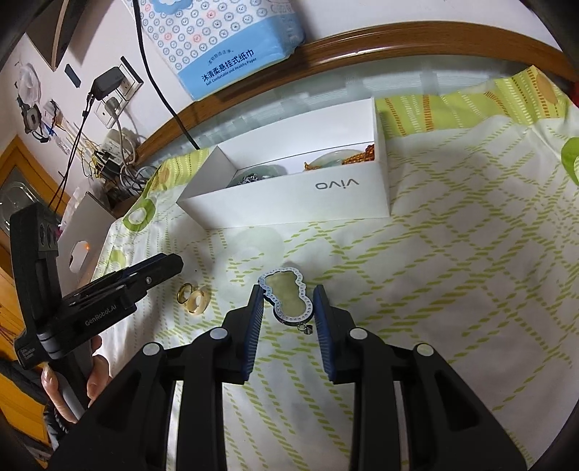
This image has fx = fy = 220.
So how far away from us is the white open cardboard box at 290,203 in this picture?
(a) 15 centimetres
(b) 31 centimetres

a

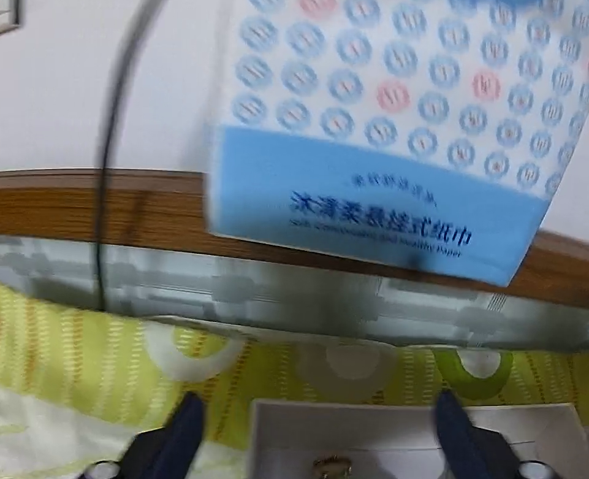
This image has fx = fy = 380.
So how far away from us is the gold-capped pendant at 332,466 in this picture?
(a) 12 centimetres
(b) 17 centimetres

b

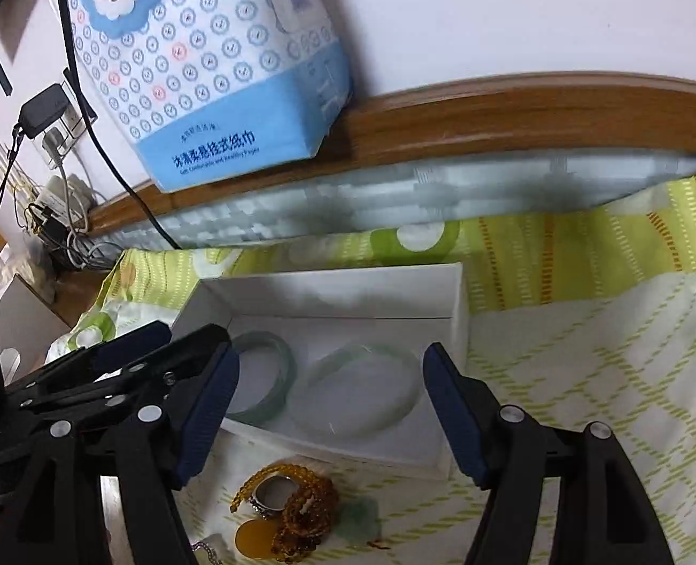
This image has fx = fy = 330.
So how far away from us is point 347,161 in this picture?
(a) 12 centimetres
(b) 20 centimetres

b

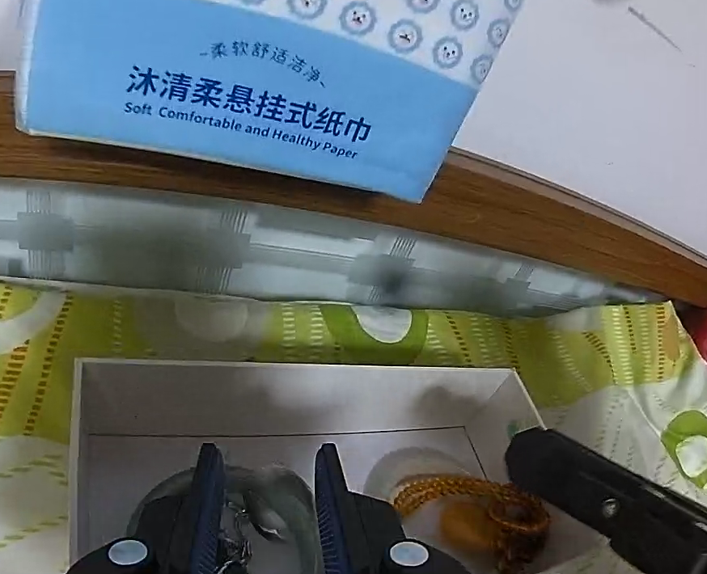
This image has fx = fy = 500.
So how far away from us is the white open box at 283,402 in this picture?
(a) 18 centimetres
(b) 11 centimetres
(c) 53 centimetres
(d) 31 centimetres

a

